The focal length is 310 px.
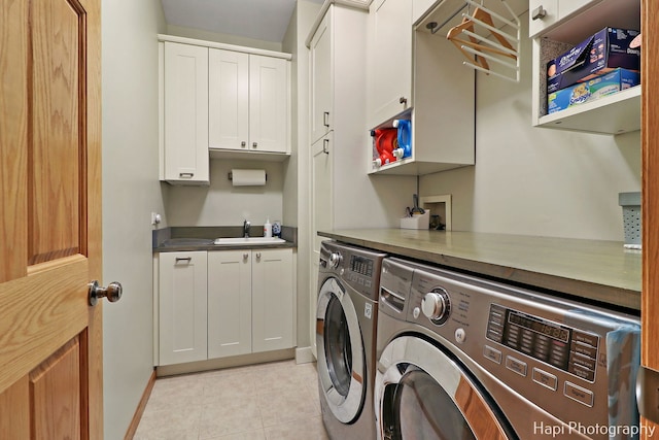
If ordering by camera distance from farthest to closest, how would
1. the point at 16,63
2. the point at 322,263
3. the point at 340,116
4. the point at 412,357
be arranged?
the point at 340,116 > the point at 322,263 > the point at 412,357 > the point at 16,63

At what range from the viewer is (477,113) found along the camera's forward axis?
65.6 inches

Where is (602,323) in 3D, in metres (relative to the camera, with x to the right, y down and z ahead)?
(0.35, 0.13, 0.40)

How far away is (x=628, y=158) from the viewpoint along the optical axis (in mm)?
1030

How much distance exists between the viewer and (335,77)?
1932 mm

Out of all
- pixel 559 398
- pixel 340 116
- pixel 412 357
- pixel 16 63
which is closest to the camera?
pixel 559 398

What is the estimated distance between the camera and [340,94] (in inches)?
76.4

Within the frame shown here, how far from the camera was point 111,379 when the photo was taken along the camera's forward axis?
1276 mm

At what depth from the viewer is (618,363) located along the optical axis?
377mm

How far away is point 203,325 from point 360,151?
1630mm

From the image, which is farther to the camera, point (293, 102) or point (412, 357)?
point (293, 102)

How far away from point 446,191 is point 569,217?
710 mm

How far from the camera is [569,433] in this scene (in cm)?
42

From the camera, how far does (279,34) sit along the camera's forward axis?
2.82m

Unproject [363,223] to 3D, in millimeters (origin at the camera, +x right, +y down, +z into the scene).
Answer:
(213, 19, 1941)

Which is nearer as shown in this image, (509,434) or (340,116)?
(509,434)

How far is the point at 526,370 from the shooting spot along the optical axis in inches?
18.9

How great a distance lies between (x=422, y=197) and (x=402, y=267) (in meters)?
1.28

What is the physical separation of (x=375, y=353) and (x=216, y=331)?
64.8 inches

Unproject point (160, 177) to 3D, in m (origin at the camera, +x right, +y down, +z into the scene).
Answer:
(-1.25, -0.31, 2.31)

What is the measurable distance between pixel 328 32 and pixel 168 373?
2.52 meters

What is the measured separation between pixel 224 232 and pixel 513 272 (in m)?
2.60
